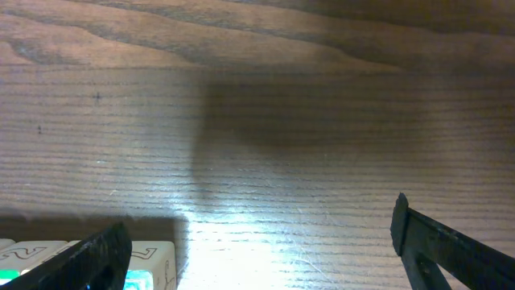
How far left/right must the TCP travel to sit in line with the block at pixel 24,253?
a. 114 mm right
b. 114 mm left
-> b.
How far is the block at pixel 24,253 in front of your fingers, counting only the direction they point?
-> 22 mm
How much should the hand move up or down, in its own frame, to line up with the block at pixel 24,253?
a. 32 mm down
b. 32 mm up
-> a.
